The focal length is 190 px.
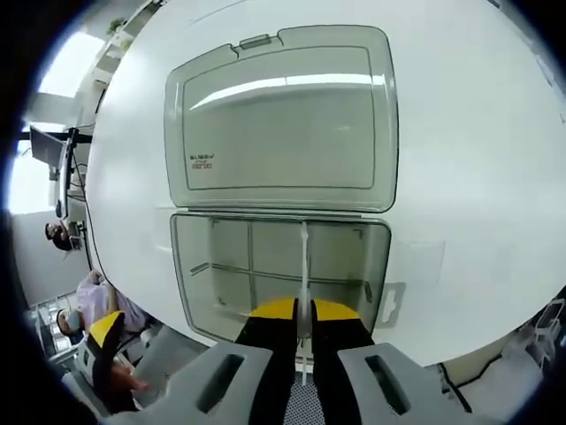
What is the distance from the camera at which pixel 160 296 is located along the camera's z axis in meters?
0.210

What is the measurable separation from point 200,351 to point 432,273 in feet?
1.059

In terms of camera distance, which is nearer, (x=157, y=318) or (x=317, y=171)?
(x=317, y=171)

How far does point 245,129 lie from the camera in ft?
0.365

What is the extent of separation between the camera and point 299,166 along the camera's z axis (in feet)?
0.369

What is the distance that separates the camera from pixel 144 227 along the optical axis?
20.4 centimetres

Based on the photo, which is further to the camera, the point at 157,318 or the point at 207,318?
the point at 157,318

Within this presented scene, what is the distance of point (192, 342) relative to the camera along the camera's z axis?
206 mm

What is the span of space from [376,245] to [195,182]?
0.505 ft

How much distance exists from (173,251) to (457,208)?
25.5cm

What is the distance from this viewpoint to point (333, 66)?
83 mm

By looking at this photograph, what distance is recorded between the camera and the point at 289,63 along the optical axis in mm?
87

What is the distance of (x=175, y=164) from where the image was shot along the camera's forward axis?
12.4 centimetres

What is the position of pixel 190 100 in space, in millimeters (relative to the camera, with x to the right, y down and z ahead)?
(-83, -89, 107)

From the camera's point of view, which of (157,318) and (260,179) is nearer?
(260,179)

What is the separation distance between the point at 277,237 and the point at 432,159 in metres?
0.154

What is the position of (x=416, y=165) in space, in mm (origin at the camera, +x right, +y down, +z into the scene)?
(101, -43, 131)
